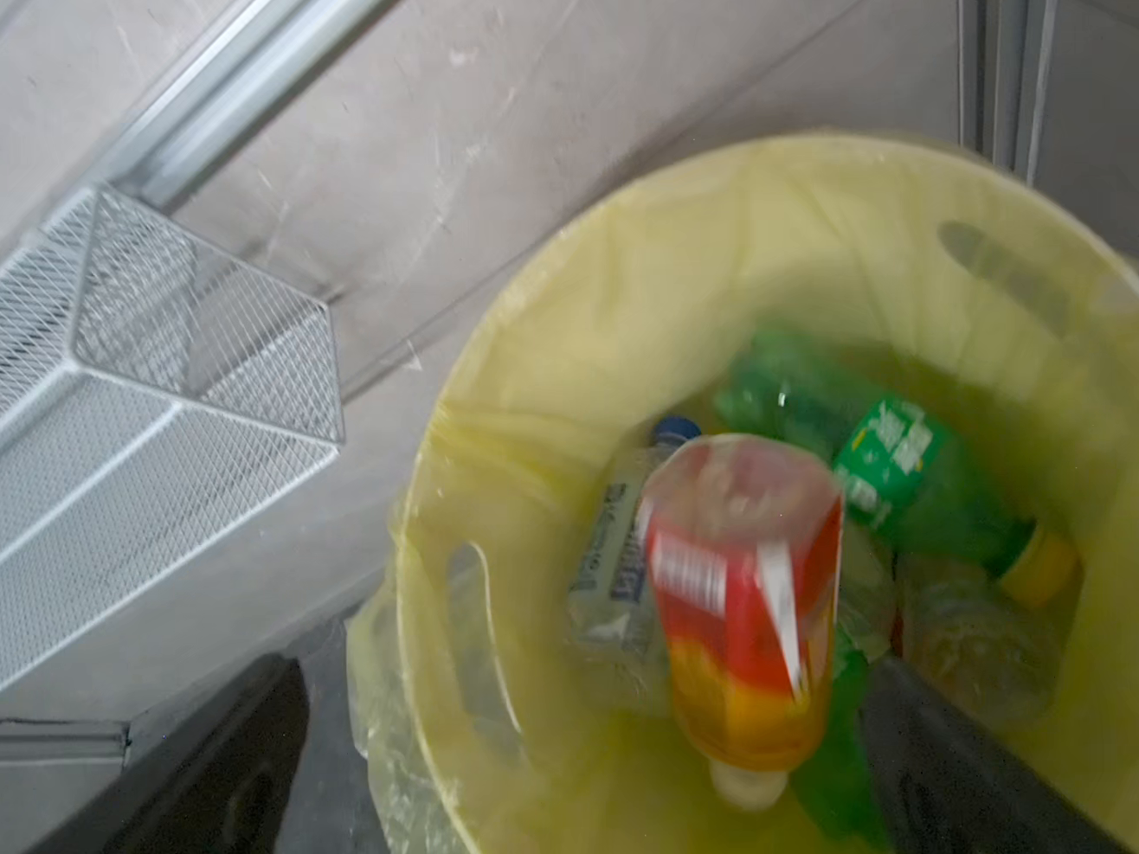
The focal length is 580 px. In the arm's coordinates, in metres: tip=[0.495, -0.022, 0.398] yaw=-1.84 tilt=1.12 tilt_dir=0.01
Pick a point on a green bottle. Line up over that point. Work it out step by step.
Green bottle: pixel (921, 493)
Spot straight below the gripper: (765, 718)
Gap right in the image ≈ 0.064 m
Gap up in the image ≈ 0.082 m
Image right, in the arm's axes = (cos(yaw), sin(yaw)) = (cos(-1.84), sin(-1.84)) = (-0.266, -0.964)
Image up, in the arm's axes = (-sin(yaw), cos(yaw)) = (0.964, -0.266)
Move = gap right · image right + gap up · image up = 0.064 · (-0.266, -0.964) + 0.082 · (0.964, -0.266) = (0.062, -0.084) m
Goal = tip + move = (0.495, -0.022) + (0.062, -0.084) = (0.557, -0.106) m
Length of the move = √(0.062² + (-0.084)²) = 0.104 m
Already lined up (within 0.02 m)? 0.104 ≥ 0.02, so no
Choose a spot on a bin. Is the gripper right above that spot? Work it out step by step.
Bin: pixel (880, 245)
Spot straight below the gripper: (765, 718)
Gap right in the image ≈ 0.076 m
Gap up in the image ≈ 0.163 m
Image right, in the arm's axes = (cos(yaw), sin(yaw)) = (cos(-1.84), sin(-1.84)) = (-0.266, -0.964)
Image up, in the arm's axes = (-sin(yaw), cos(yaw)) = (0.964, -0.266)
Move = gap right · image right + gap up · image up = 0.076 · (-0.266, -0.964) + 0.163 · (0.964, -0.266) = (0.137, -0.117) m
Goal = tip + move = (0.495, -0.022) + (0.137, -0.117) = (0.632, -0.139) m
Length of the move = √(0.137² + (-0.117)²) = 0.180 m
Lined up (within 0.02 m)? 0.180 ≥ 0.02, so no
